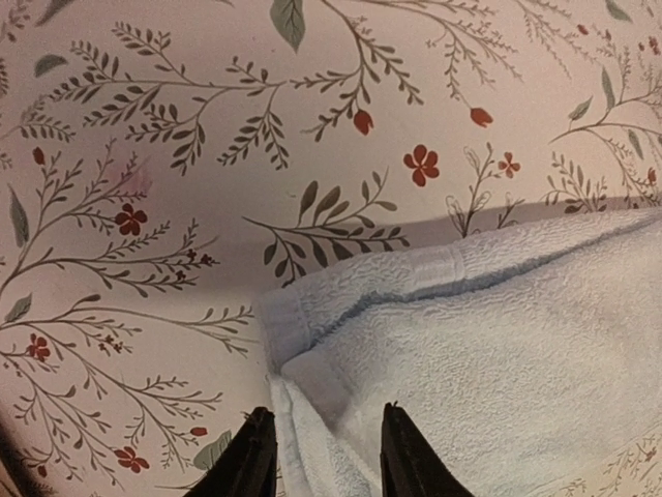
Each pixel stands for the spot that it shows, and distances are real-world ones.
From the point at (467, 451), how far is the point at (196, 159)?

7.3 inches.

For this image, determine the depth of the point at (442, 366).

5.4 inches.

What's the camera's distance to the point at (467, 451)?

5.7 inches.

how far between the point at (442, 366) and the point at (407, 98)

4.5 inches.

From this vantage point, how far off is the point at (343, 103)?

5.5 inches.

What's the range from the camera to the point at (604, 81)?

6.0 inches.

